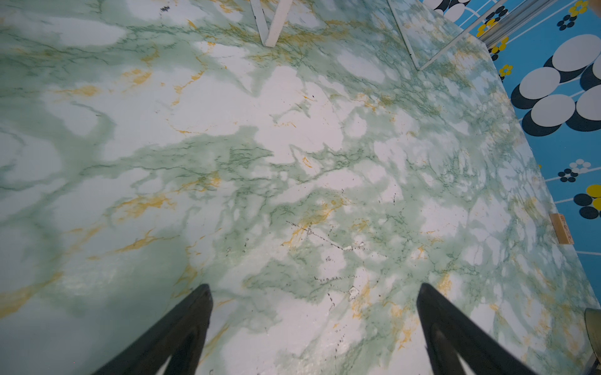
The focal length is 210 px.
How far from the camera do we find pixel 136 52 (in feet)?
0.531

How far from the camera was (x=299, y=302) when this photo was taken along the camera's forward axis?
164 mm

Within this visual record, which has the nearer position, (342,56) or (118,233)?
(118,233)

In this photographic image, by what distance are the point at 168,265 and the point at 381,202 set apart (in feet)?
0.654

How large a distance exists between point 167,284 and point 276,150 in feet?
0.394

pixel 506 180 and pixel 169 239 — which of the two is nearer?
pixel 169 239

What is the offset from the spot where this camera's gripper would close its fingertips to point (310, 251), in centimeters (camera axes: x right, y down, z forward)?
(-0.2, 1.2, 8.7)

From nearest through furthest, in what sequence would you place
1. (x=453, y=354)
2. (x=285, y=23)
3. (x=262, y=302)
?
(x=453, y=354) < (x=262, y=302) < (x=285, y=23)

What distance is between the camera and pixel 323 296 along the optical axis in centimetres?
17.5

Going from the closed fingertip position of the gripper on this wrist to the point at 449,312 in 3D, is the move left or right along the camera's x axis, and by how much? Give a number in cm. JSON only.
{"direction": "right", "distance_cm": 4.9}

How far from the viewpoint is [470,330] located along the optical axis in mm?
67

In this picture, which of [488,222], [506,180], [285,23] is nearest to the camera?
[285,23]

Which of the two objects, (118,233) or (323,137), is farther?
(323,137)

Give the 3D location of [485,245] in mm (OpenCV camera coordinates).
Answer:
(252, 99, 309)

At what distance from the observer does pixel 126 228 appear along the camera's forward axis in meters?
0.130

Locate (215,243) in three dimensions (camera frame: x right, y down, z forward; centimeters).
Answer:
(-7.0, 4.7, 14.9)

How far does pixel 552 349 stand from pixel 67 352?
540 mm

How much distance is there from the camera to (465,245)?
0.934 feet

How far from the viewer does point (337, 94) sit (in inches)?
10.05

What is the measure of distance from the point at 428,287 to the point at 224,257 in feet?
0.420

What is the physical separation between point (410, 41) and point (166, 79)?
40.4 centimetres

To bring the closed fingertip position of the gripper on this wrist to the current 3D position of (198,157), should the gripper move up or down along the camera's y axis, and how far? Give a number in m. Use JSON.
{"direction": "up", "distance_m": 0.063}

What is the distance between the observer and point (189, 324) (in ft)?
0.262

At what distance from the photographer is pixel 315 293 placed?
172mm

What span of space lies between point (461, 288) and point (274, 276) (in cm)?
23.7

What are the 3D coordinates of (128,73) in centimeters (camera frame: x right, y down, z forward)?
(-13.8, -6.9, 15.5)

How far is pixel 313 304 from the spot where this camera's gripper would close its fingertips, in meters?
0.089
